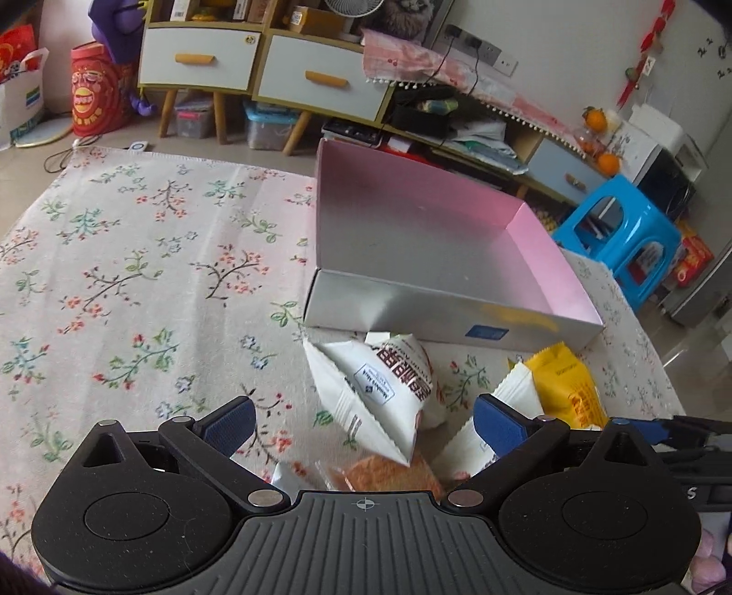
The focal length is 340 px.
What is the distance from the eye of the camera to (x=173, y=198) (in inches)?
9.74

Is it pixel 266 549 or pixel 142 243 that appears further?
pixel 142 243

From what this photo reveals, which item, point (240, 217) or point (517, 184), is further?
point (517, 184)

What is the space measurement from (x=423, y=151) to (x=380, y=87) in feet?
0.87

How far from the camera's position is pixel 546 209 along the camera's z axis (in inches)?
53.51

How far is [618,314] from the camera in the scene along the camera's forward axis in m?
0.40

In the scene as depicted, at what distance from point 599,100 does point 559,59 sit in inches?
10.71

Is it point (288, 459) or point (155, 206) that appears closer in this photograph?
point (288, 459)

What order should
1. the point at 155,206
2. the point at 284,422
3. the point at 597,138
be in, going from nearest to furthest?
1. the point at 284,422
2. the point at 155,206
3. the point at 597,138

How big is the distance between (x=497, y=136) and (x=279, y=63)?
29.26 inches

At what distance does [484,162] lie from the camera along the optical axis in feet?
3.25

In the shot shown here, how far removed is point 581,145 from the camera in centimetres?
108.2

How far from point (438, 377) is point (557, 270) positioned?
0.20 m

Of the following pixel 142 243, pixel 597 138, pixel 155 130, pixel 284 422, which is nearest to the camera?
pixel 284 422

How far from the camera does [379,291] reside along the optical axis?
19.0cm

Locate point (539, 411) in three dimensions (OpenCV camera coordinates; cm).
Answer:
(9.0, 4.9, 15.7)

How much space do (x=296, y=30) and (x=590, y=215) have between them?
1.32 meters

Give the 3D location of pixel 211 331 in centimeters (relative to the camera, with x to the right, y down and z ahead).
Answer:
(-9.1, 0.9, 18.6)

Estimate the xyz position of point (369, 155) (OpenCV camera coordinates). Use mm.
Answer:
(3, -160, 315)

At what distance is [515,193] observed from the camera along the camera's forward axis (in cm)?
120.1

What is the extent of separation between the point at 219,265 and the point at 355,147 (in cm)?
18.1

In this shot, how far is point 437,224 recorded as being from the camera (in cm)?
34.2

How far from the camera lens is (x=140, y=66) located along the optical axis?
63.5 cm
